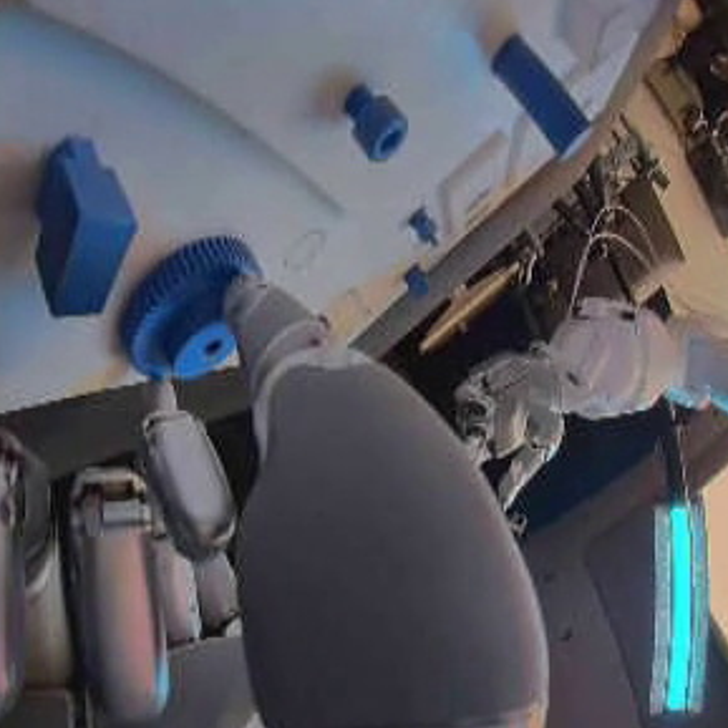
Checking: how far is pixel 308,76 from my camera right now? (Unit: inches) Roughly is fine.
3
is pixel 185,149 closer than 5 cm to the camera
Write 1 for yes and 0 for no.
0
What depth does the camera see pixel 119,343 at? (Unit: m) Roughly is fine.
0.11
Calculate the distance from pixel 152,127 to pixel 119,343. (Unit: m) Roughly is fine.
0.08
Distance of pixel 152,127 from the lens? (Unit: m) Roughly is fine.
0.06
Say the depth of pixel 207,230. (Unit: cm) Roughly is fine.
11
